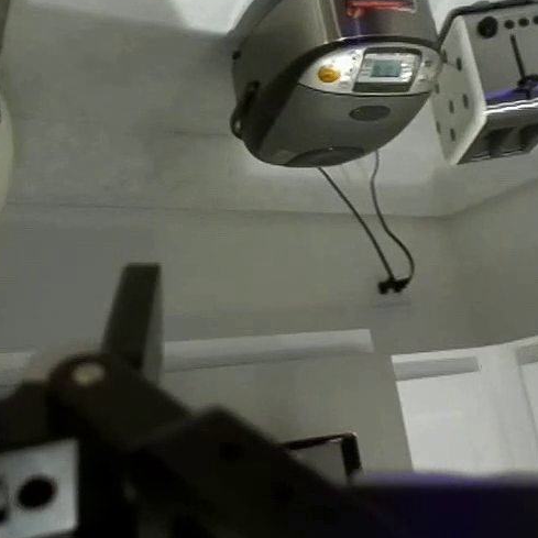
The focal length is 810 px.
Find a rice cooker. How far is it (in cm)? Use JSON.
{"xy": [337, 63], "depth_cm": 99.4}
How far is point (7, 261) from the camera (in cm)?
129.0
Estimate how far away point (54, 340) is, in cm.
129.0
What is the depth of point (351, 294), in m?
1.676
